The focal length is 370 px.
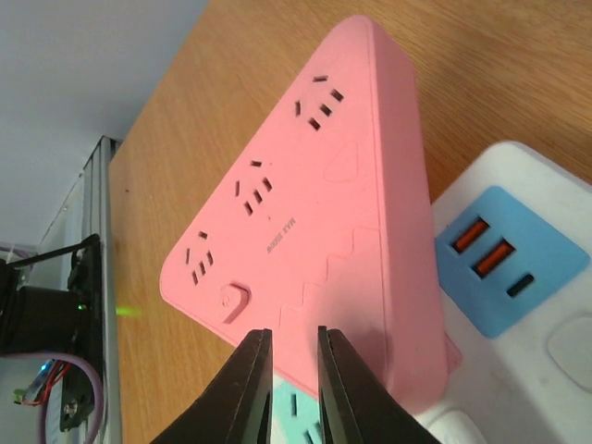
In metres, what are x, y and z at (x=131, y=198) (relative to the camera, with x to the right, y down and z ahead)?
(-0.186, -0.024, 0.418)

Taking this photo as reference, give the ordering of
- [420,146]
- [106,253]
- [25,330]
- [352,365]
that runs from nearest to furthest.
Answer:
[352,365] → [420,146] → [25,330] → [106,253]

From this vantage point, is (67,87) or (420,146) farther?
(67,87)

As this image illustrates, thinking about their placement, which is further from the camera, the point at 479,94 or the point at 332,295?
the point at 479,94

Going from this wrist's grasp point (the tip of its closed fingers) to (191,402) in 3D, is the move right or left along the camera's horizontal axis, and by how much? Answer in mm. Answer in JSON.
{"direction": "left", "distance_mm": 67}

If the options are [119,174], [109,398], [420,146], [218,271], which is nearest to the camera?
[420,146]

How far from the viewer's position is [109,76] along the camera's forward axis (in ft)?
1.70

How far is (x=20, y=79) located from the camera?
19.01 inches

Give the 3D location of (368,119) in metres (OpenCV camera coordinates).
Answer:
(0.024, -0.031, 0.115)

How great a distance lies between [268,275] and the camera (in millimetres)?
126

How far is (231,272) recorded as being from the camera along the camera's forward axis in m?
0.14

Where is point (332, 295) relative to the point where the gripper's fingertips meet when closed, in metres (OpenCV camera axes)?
(0.011, -0.012, 0.009)

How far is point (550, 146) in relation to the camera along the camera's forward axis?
130 millimetres

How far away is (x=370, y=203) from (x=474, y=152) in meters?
0.07

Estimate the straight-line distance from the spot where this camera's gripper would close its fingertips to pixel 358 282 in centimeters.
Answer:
2.4

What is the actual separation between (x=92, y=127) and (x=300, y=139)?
54.3 cm

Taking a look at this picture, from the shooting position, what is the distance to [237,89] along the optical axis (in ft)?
1.02

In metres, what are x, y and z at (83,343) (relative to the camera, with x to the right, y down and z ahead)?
(-0.208, 0.124, 0.358)

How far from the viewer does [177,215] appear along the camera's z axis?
1.060 ft

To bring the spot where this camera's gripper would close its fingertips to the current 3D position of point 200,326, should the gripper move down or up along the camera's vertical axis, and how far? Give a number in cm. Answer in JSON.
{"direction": "down", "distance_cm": 4.0}

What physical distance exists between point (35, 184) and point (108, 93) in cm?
21.1

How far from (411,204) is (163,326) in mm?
242

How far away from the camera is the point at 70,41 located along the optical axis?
1.543ft

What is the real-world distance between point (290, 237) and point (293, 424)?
7.4 cm

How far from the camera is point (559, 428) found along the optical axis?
0.280 feet

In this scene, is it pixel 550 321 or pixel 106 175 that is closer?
pixel 550 321

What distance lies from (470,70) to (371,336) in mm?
132
